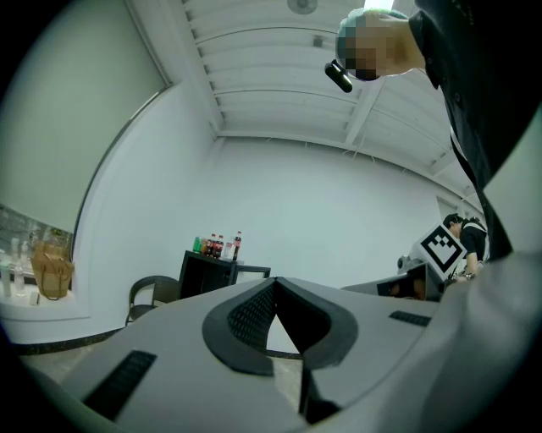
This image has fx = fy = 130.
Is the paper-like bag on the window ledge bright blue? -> No, it's brown.
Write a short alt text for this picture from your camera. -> Fisheye view from a gripper camera of a white-walled room with drinks on a black cabinet and two people on the right.
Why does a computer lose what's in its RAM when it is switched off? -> Ordinary RAM needs constant power to hold its data, so the contents vanish when the power goes.
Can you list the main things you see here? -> Gripper jaws, bottles, a black cabinet, a chair, a brown bag, a black-and-white square marker, two people
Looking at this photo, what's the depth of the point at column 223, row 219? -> roughly 4.8 ft
